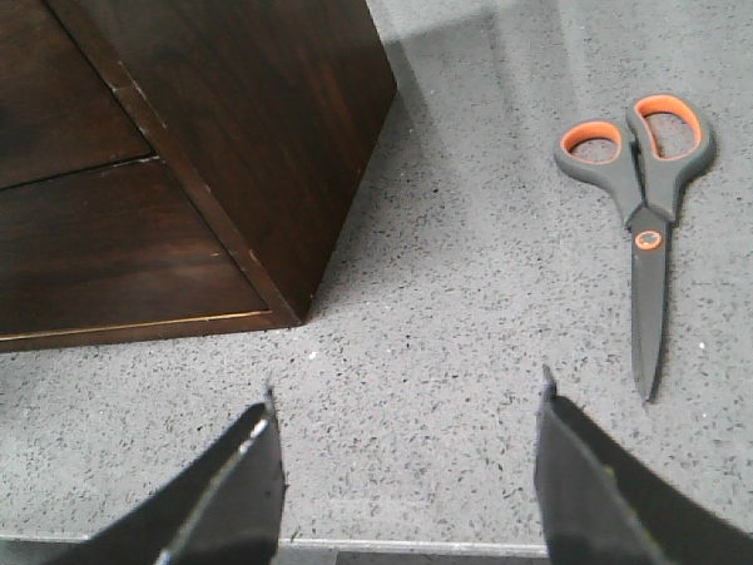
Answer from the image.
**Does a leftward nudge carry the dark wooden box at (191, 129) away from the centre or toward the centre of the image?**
away from the centre

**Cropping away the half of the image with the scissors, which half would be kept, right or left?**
left

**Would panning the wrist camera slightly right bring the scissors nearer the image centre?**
yes

